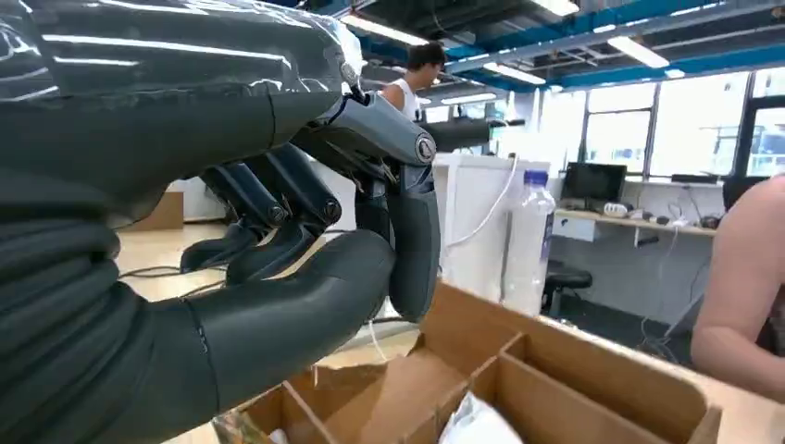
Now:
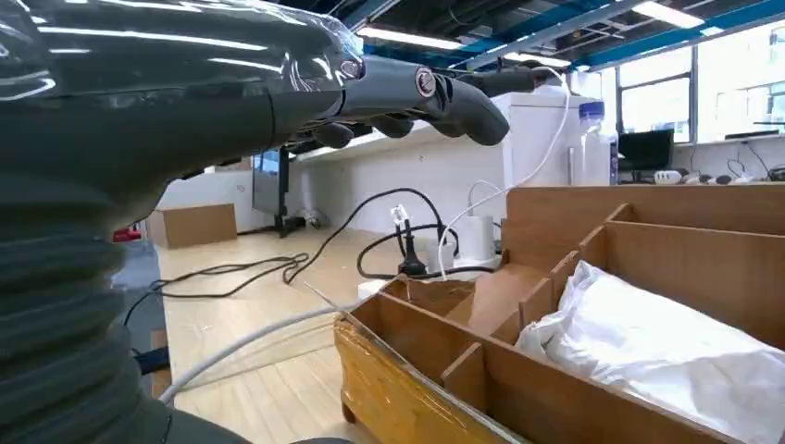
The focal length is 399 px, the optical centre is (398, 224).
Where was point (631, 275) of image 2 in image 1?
[512, 410]
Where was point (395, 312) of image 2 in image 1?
[296, 409]
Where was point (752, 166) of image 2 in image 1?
[688, 211]
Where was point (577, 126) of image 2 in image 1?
[520, 190]
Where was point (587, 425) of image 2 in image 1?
out of view
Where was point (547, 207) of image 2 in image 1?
[460, 310]
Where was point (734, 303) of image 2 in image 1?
out of view
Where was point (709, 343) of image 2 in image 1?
out of view
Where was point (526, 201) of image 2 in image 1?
[443, 297]
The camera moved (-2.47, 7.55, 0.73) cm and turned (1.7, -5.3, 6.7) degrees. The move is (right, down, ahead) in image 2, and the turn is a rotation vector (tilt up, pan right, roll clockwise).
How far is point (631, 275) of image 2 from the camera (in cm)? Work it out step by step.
In image 1: (512, 410)
Lens distortion: small
Corrected for the turn = (512, 410) rotated by (-1.7, 5.3, -6.7) degrees = (578, 414)
Parallax in y = 414 - 275 = 139 px
Pixels from centre = 414 - 224 = 190 px
Depth = (focal length * move down - pixels from centre * move ahead) / parallax = (399 * 7.55 - 190 * 0.73) / 139 = (3012.45 - 138.7) / 139 = 2873.75 / 139 = 20.7 cm
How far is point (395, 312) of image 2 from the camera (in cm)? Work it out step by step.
In image 1: (296, 409)
Lens distortion: small
Corrected for the turn = (296, 409) rotated by (-1.7, 5.3, -6.7) degrees = (356, 429)
Parallax in y = 429 - 312 = 117 px
Pixels from centre = 429 - 224 = 205 px
Depth = (focal length * move down - pixels from centre * move ahead) / parallax = (399 * 7.55 - 205 * 0.73) / 117 = (3012.45 - 149.65) / 117 = 2862.8 / 117 = 24.5 cm
